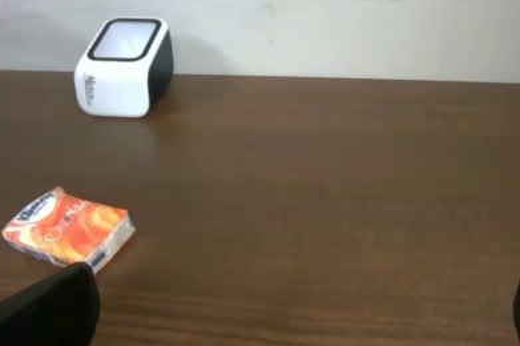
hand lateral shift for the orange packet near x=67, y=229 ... left 17.3 cm
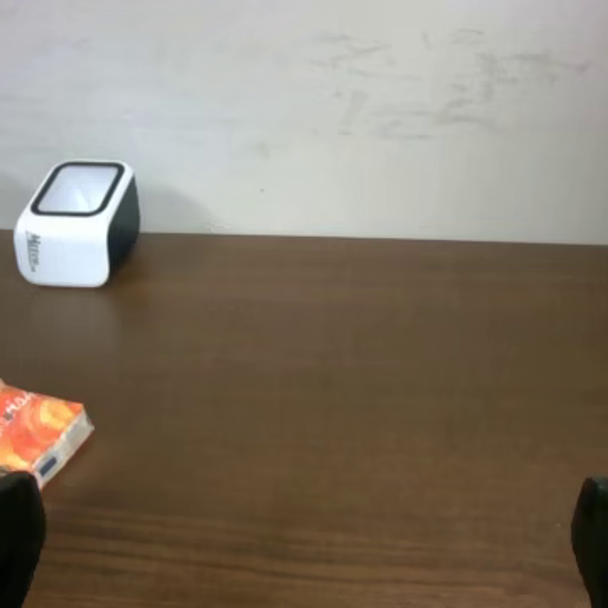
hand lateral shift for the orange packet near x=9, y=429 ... left 17.0 cm
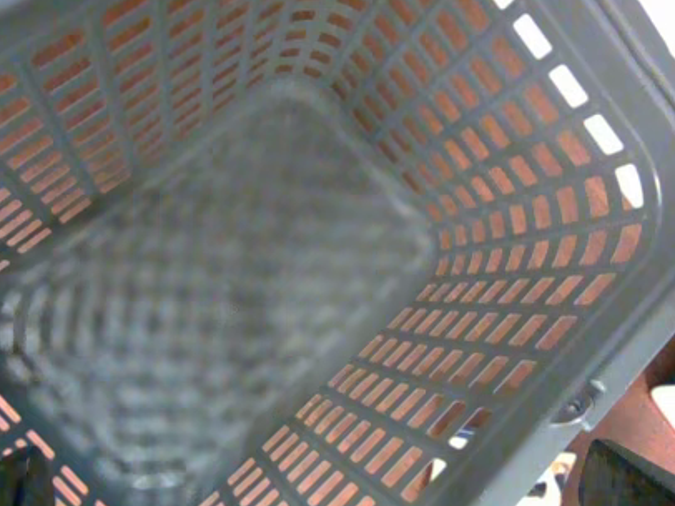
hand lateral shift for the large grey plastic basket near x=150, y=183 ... left 13.9 cm
